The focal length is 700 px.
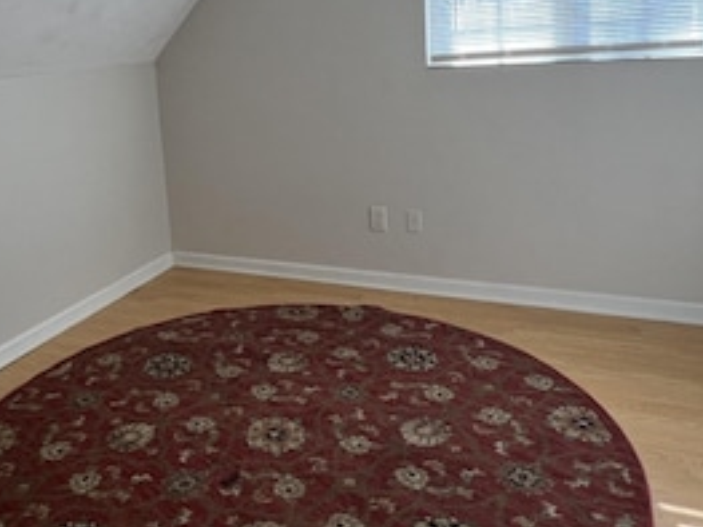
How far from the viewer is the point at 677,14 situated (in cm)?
305

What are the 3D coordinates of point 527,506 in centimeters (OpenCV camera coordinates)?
(48, 67, 225)

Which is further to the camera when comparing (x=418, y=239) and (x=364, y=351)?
(x=418, y=239)

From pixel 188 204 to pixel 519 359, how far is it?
212 cm

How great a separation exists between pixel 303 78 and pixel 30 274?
1706 mm

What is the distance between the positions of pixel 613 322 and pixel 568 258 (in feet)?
1.10

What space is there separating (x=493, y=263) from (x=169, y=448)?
1.88 metres

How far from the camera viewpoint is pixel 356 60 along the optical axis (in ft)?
11.6

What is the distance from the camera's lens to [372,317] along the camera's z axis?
11.5 ft

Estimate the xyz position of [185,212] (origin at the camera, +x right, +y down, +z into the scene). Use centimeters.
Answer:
(-103, -32, 421)

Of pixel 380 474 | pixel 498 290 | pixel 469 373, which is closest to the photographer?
pixel 380 474

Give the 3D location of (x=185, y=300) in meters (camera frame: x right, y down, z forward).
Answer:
(-0.91, 0.18, 3.78)

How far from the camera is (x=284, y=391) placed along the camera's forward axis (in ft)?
9.33

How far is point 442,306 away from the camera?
3.67 meters

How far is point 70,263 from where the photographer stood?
3.47 m

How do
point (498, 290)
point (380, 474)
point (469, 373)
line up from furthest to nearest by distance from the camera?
point (498, 290), point (469, 373), point (380, 474)

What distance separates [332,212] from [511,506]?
197cm

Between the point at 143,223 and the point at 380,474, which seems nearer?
the point at 380,474

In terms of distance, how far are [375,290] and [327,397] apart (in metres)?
1.18

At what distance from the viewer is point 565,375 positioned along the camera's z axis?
9.81 feet

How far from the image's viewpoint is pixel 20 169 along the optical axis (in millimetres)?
3071

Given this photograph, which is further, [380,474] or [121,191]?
[121,191]

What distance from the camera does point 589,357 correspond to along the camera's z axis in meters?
3.14
